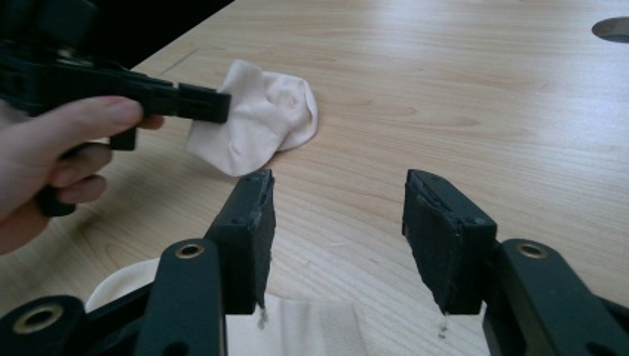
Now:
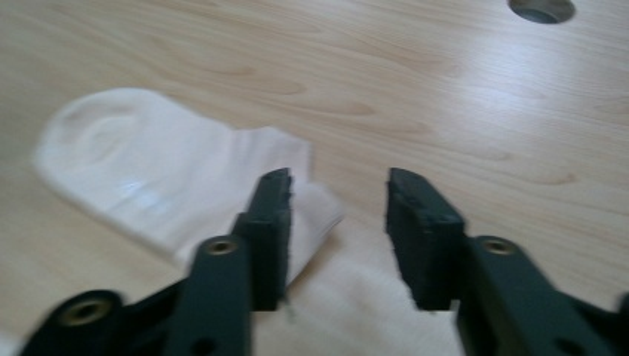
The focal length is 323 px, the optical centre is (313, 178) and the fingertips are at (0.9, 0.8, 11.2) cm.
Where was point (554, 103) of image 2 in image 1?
out of view
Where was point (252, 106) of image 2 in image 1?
[377, 125]
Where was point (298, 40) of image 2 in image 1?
[405, 78]
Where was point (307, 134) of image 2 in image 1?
[425, 142]
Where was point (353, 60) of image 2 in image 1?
[454, 87]
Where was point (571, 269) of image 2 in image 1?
out of view
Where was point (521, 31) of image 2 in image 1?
[608, 52]
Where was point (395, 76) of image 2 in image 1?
[493, 96]
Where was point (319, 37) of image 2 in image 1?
[422, 74]
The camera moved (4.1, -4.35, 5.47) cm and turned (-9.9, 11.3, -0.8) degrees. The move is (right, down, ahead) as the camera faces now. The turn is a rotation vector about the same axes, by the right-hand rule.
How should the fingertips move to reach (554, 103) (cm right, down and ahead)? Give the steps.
Match in image 1: out of view, so can't triangulate
Depth ≈ 19.8 cm
Right of the camera ≈ 14.9 cm
Down from the camera ≈ -4.7 cm
Offset = (right, down, depth) − fingertips = (14.9, -4.7, 19.8) − (0.9, 0.8, 11.2) = (14.0, -5.5, 8.6) cm
Between the fingers? no
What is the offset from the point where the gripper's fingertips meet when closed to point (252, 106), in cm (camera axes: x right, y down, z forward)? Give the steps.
Match in image 1: (377, 125)
Lens distortion: small
Corrected for the turn = (377, 125) rotated by (9.9, -11.3, 0.8) degrees = (315, 67)
Parallax in x = 315 − 252 = 63 px
Pixels from centre = 315 − 313 = 2 px
Depth = (focal length × move right − pixels from centre × move ahead) ÷ parallax = (323 × 4.1 − 2 × 5.47) ÷ 63 = (1324.3 − 10.94) ÷ 63 = 1313.36 ÷ 63 = 20.8 cm
Right of the camera = (x − centre x) × depth ÷ focal length = (252 − 313) × 20.8 ÷ 323 = -3.9 cm
Down from the camera = (y − centre y) × depth ÷ focal length = (106 − 178) × 20.8 ÷ 323 = -4.6 cm
Offset = (right, down, depth) − fingertips = (-3.9, -4.6, 20.8) − (0.9, 0.8, 11.2) = (-4.8, -5.4, 9.6) cm
Between the fingers? no
